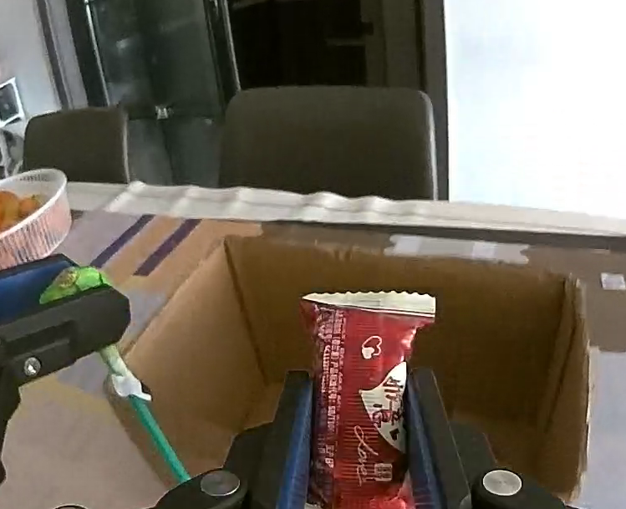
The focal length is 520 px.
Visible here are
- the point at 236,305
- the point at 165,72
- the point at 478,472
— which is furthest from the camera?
the point at 165,72

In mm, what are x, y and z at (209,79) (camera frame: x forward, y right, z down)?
(1735, -376, -615)

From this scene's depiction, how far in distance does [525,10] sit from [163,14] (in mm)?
1228

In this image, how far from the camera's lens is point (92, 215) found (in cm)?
77.7

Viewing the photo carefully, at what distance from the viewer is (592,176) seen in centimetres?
126.7

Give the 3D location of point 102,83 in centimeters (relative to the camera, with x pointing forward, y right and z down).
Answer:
(191.1, -87.5, -68.8)

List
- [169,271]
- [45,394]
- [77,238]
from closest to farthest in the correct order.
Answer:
1. [45,394]
2. [169,271]
3. [77,238]

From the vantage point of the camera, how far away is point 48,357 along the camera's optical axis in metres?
0.11

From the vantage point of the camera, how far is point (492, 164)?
1368mm

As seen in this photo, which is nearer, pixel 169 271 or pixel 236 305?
pixel 236 305

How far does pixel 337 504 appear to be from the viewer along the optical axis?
0.345 ft

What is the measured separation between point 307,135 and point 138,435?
63.6 centimetres

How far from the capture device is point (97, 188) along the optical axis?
87.4cm

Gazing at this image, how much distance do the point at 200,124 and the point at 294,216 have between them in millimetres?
1334

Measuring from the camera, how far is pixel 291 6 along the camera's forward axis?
3233 millimetres

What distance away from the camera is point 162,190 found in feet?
2.67

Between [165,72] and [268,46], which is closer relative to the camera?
[165,72]

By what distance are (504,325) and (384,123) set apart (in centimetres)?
52.7

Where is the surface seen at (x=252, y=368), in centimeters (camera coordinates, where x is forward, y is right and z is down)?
(40.6, -4.9, 9.1)

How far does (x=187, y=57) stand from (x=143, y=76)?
246mm

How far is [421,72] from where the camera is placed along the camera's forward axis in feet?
4.61

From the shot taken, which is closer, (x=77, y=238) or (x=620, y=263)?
(x=620, y=263)

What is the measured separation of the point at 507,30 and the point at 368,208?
0.81m
